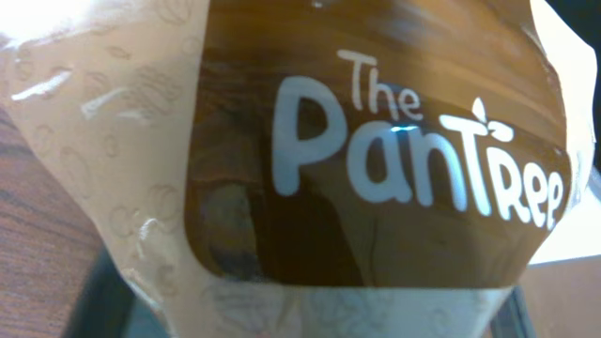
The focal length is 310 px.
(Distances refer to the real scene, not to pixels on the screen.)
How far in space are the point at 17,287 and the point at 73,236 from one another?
0.06 metres

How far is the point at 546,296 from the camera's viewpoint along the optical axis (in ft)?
2.25

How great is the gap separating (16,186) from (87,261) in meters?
0.11

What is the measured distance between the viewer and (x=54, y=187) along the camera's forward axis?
337 mm

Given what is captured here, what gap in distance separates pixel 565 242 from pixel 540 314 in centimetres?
18.4

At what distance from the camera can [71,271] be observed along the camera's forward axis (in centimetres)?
31.9

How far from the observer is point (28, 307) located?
0.29 m

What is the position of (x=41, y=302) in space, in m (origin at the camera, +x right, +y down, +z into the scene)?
(-0.256, 0.131, 0.296)

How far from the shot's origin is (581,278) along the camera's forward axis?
65.4cm

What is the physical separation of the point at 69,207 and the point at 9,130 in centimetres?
10.4

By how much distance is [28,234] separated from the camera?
30.8cm

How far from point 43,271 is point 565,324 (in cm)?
91.9

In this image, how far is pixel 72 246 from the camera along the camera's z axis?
0.33 meters

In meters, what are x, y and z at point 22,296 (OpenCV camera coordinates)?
(-0.269, 0.121, 0.289)

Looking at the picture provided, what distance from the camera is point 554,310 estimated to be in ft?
2.19

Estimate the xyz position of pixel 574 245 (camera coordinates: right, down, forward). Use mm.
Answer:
(572, 161, 637)

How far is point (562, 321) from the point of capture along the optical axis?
650mm
